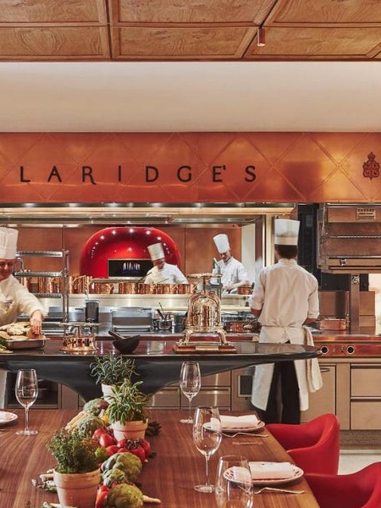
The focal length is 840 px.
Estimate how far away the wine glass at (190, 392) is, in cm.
375.4
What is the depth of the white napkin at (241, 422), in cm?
416.0
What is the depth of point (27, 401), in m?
3.703
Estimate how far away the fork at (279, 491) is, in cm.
302.7
